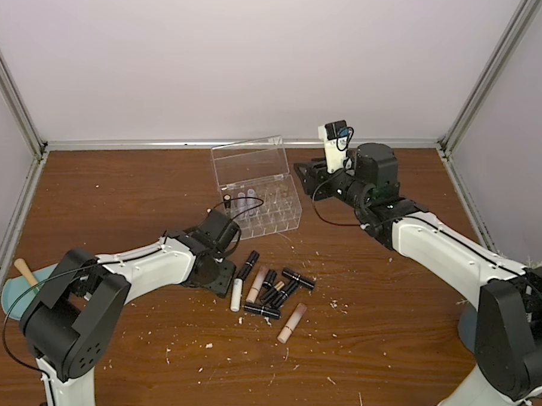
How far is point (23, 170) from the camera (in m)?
1.24
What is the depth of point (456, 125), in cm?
120.0
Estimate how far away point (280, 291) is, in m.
0.93
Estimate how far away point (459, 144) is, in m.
1.24
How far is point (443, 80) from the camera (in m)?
1.10
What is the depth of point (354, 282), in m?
0.97
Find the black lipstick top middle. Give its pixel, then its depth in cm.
(253, 257), 98.7 cm
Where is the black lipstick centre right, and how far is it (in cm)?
(276, 303), 91.7 cm
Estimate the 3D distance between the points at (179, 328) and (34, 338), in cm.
43.3
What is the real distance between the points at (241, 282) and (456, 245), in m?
0.48
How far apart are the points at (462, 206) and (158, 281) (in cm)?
89.4
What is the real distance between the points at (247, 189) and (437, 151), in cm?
59.8
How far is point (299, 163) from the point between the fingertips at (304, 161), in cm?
3.6
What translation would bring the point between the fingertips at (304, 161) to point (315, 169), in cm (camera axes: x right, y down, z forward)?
-0.1, 2.1, -10.3
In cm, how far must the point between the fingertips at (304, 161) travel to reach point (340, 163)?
10.9
